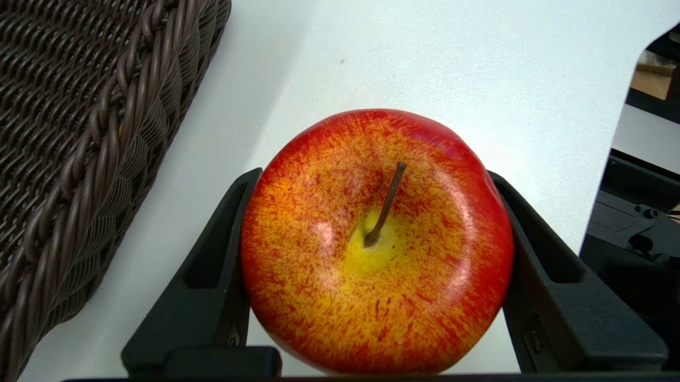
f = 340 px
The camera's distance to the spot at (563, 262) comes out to 8.1 centimetres.
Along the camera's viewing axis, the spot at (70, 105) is 21.5 centimetres out.
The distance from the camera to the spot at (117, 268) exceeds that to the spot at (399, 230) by 13.1 centimetres.
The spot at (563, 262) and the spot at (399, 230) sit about 4.0 centimetres from each other.
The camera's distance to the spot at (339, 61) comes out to 23.7 centimetres.
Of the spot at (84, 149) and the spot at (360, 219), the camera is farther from the spot at (84, 149).
